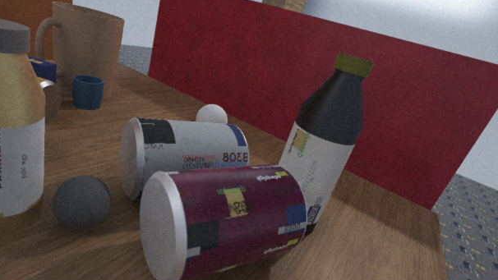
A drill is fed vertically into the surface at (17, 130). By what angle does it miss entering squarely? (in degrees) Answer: About 89 deg
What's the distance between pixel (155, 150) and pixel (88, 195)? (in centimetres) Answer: About 5.9 cm
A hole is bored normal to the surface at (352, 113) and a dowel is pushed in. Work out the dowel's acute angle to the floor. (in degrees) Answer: About 25 deg
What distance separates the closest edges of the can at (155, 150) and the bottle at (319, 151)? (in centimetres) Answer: About 2.8 cm
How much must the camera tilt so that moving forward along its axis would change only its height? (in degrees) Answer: About 69 deg
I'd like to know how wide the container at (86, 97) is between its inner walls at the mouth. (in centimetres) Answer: About 3.5 cm
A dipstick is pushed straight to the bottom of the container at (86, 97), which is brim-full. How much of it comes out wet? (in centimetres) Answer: About 3.4 cm
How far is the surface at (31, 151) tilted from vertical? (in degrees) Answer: About 0 deg
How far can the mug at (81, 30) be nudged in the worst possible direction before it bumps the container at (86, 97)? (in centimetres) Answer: About 0.6 cm
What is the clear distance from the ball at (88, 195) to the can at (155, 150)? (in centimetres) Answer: About 1.7 cm
